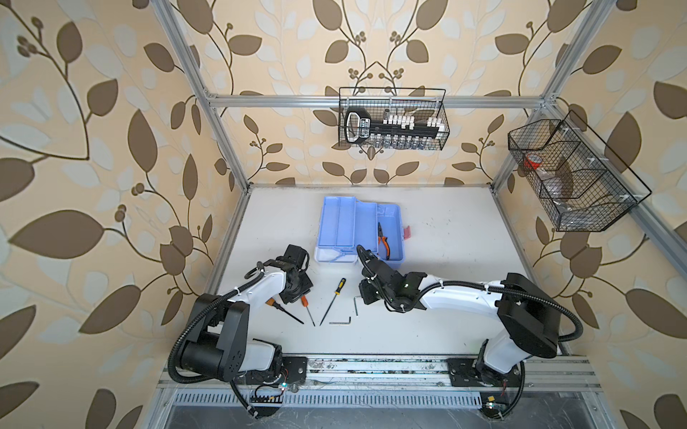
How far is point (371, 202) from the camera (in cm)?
104.7
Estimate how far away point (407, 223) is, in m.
1.104
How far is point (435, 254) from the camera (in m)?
0.998
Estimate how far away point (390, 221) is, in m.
1.091
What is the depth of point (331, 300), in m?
0.892
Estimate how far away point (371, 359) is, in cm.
78.3
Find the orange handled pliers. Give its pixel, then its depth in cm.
(381, 238), 103.2 cm
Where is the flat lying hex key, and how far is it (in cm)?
(349, 323), 84.2 cm
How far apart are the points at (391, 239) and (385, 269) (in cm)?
39.1
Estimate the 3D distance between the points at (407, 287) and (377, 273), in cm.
7.8
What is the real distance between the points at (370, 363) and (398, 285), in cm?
28.9
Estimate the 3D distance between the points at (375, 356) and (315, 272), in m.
0.339
